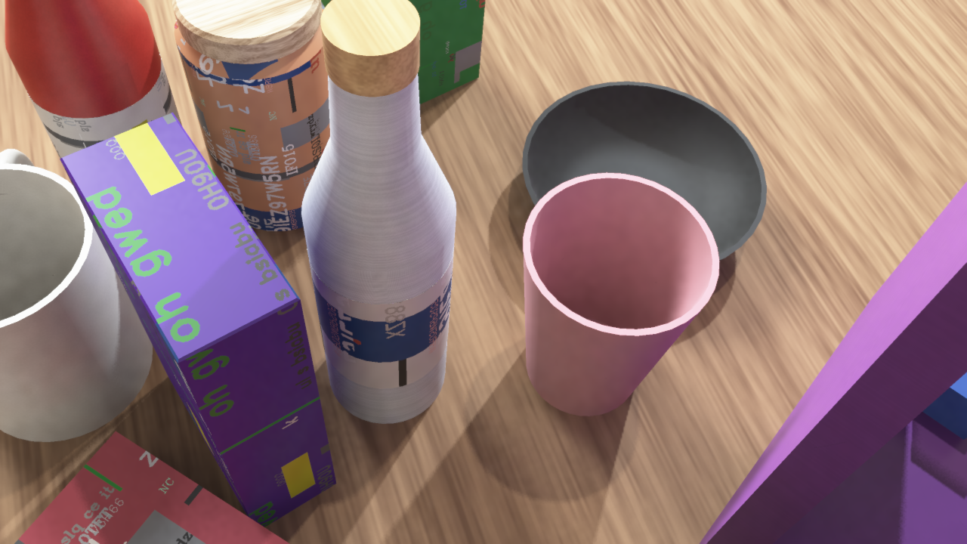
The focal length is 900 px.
distance from camera to pixel (30, 334)	35.9 cm
distance camera to the box at (211, 311)	28.3 cm
the bottle at (379, 219) to the cup at (611, 279) straight line	17.5 cm
extra depth of the cup at (611, 279) over the bottle at (379, 219)	13.9 cm
range the mug at (72, 330) to pixel (30, 334)	1.9 cm
camera depth of the mug at (72, 330)	37.5 cm
closest to lens, pixel (282, 251) or pixel (380, 116)	pixel (380, 116)
pixel (567, 408) distance from viewpoint	45.2 cm
